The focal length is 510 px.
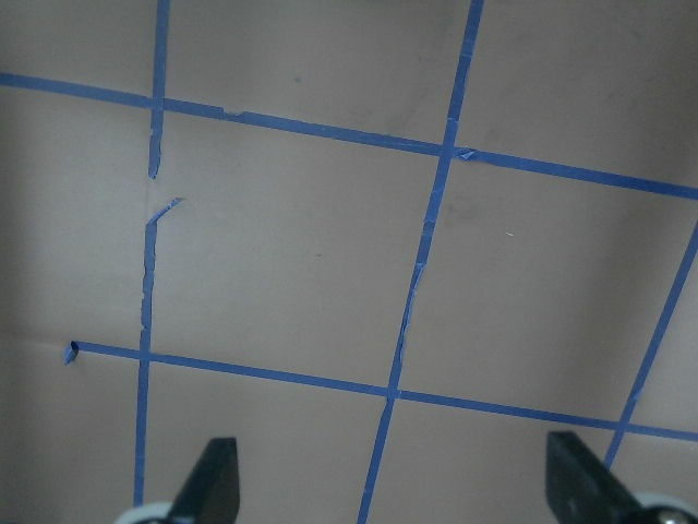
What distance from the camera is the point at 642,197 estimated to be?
43.5 centimetres

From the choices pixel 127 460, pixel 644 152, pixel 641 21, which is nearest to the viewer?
pixel 641 21

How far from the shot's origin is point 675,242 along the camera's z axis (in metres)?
0.447

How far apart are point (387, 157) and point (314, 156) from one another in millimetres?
62

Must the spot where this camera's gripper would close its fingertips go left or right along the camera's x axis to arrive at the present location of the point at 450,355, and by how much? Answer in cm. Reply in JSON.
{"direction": "right", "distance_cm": 8.4}

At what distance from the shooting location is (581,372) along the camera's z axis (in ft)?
1.600

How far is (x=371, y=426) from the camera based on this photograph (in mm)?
508

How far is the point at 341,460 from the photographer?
52.1 cm

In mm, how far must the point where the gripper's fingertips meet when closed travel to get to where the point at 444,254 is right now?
308

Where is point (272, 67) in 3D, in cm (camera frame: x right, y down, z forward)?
(-6.3, -15.7, 40.5)

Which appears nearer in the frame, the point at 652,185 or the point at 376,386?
the point at 652,185

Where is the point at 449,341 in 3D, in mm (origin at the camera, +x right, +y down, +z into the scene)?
(94, 73, 479)

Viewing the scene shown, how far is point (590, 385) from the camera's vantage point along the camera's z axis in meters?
0.492

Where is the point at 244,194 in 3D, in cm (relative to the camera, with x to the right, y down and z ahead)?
(-9.1, -5.9, 43.7)

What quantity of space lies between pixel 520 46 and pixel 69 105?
0.368m

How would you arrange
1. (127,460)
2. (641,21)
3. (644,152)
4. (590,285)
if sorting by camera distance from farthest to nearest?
(127,460) > (590,285) > (644,152) > (641,21)

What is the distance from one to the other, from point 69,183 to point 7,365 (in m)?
0.199

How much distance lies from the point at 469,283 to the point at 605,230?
0.126m

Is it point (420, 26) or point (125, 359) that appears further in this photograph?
point (125, 359)

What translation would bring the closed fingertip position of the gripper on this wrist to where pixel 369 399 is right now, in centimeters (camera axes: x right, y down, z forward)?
(0.6, 7.5, 33.8)

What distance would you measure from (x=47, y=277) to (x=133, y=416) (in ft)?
0.521

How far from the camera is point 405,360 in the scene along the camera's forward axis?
0.486 metres

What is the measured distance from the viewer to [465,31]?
15.58 inches

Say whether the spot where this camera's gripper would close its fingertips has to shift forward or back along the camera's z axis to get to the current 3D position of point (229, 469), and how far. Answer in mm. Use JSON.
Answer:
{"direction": "back", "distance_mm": 25}

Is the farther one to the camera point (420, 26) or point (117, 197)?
point (117, 197)

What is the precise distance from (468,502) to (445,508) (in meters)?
0.025

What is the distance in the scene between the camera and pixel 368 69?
0.405 m
